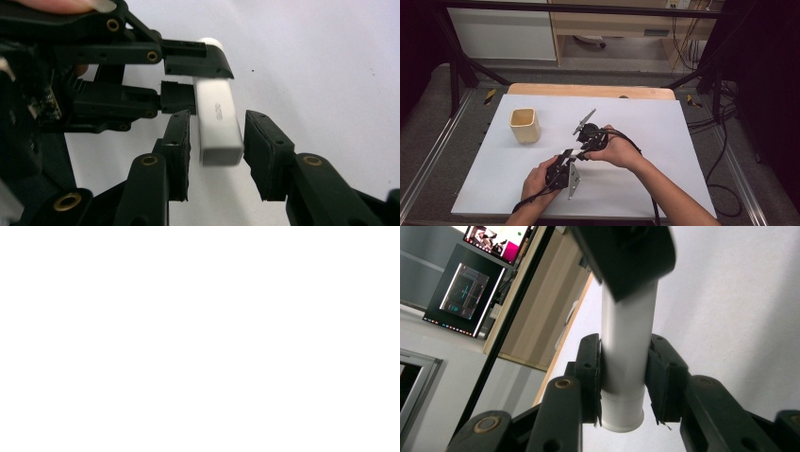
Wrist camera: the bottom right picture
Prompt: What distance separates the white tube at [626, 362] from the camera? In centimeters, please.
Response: The depth is 8.9 cm.

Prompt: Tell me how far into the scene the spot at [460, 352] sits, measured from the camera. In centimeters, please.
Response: 118.2 cm, roughly.

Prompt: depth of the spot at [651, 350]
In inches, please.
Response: Depth: 3.6 in.

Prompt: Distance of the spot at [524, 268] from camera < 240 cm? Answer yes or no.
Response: Yes

